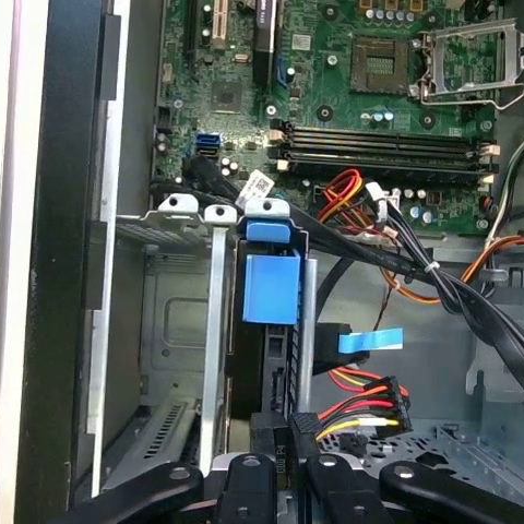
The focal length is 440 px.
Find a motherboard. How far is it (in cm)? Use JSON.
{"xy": [292, 90], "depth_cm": 30.9}
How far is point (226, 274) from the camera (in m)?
0.17
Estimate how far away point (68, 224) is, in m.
0.15
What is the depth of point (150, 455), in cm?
21.4
